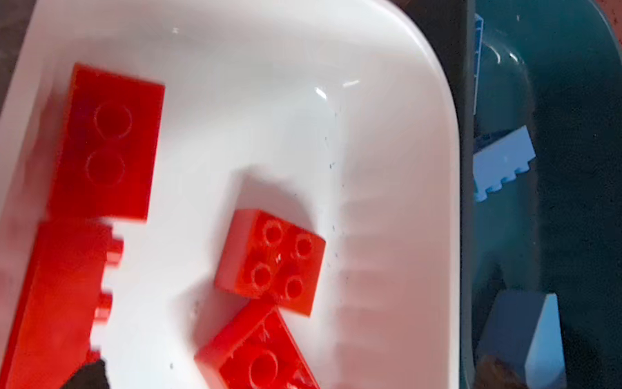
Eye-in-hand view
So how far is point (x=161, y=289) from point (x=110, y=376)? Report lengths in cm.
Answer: 3.2 centimetres
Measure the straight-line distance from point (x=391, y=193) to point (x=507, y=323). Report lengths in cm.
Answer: 12.9 centimetres
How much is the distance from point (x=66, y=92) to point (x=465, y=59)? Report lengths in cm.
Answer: 16.7 centimetres
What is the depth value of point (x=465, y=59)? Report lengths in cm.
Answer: 21.0 centimetres
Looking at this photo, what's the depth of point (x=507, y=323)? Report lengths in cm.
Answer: 29.3 centimetres
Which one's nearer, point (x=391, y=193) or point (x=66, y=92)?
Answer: point (x=66, y=92)
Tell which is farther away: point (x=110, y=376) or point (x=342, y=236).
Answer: point (x=342, y=236)
